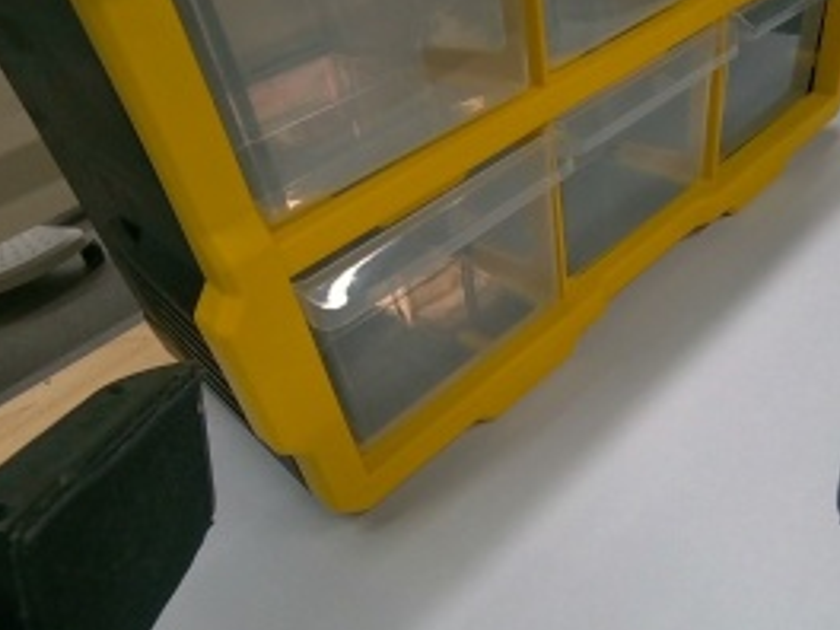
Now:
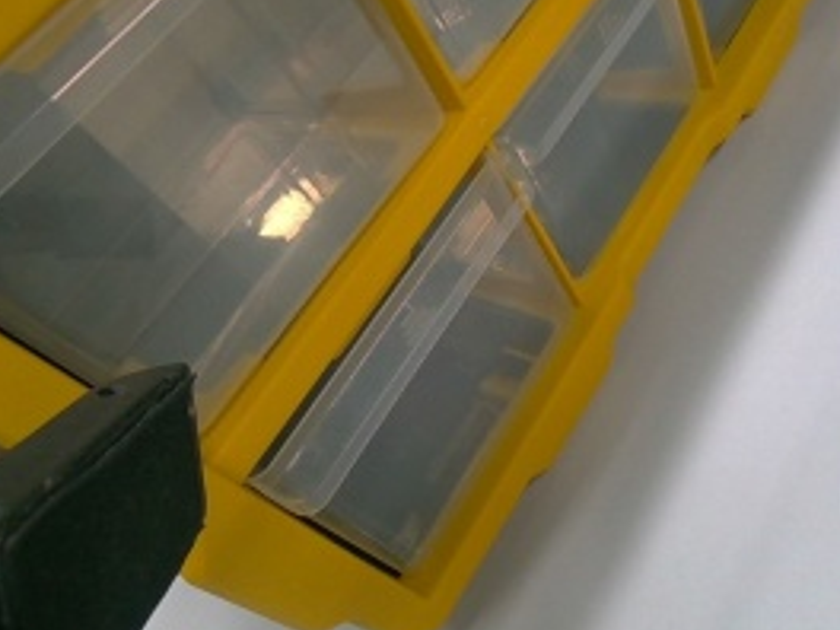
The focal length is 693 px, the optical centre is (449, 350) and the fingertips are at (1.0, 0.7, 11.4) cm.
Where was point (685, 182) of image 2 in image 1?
[668, 243]
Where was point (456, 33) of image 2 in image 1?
[559, 29]
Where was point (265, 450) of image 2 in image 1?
[309, 265]
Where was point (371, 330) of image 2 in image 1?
[422, 212]
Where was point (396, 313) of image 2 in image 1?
[446, 207]
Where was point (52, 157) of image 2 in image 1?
out of view
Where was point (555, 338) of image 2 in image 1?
[534, 315]
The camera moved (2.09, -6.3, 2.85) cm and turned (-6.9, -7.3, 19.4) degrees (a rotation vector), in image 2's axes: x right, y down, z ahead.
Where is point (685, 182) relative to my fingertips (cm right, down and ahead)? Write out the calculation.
In image 1: (668, 243)
Lens distortion: small
Without the rotation = (668, 243) rotated by (6.9, 7.3, -19.4) degrees = (710, 61)
Parallax in y = 61 - 182 = -121 px
Pixels from centre = 61 - 350 = -289 px
Depth = (focal length · move down - pixels from centre · move ahead) / parallax = (693 · (-6.3) - (-289) · 2.85) / (-121) = (-4365.9 - (-823.65)) / (-121) = -3542.25 / (-121) = 29.3 cm
Right of the camera = (x - centre x) · depth / focal length = (685 - 449) · 29.3 / 693 = 10.0 cm
Down from the camera = (y - centre y) · depth / focal length = (182 - 350) · 29.3 / 693 = -7.1 cm
Offset = (right, down, depth) - fingertips = (10.0, -7.1, 29.3) - (1.0, 0.7, 11.4) = (9.0, -7.8, 17.9) cm
Would closing now pinch that exact spot? no
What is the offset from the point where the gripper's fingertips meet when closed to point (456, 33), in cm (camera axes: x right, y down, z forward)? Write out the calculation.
In image 1: (559, 29)
Lens distortion: small
Without the rotation = (559, 29) rotated by (6.9, 7.3, -19.4) degrees = (522, -121)
Parallax in y = -121 - 33 = -154 px
Pixels from centre = -121 - 350 = -471 px
Depth = (focal length · move down - pixels from centre · move ahead) / parallax = (693 · (-6.3) - (-471) · 2.85) / (-154) = (-4365.9 - (-1342.35)) / (-154) = -3023.55 / (-154) = 19.6 cm
Right of the camera = (x - centre x) · depth / focal length = (456 - 449) · 19.6 / 693 = 0.2 cm
Down from the camera = (y - centre y) · depth / focal length = (33 - 350) · 19.6 / 693 = -9.0 cm
Offset = (right, down, depth) - fingertips = (0.2, -9.0, 19.6) - (1.0, 0.7, 11.4) = (-0.8, -9.7, 8.2) cm
Would closing now pinch that exact spot? no
